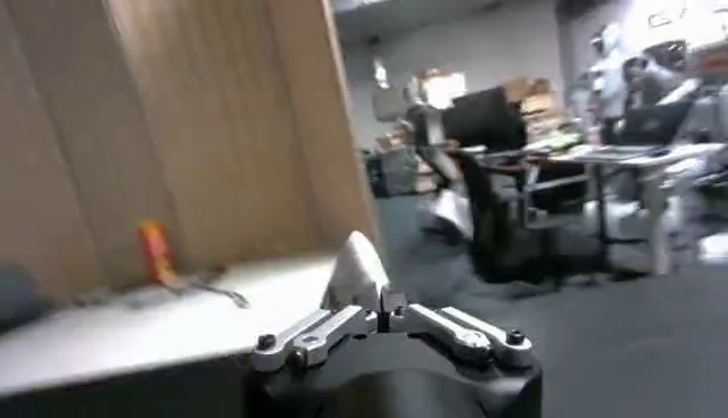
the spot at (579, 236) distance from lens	174.8 centimeters
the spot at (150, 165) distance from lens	136.0 centimeters
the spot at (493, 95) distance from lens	229.4 centimeters
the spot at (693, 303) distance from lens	53.7 centimeters
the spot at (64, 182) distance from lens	150.1 centimeters
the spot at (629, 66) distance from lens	251.8 centimeters
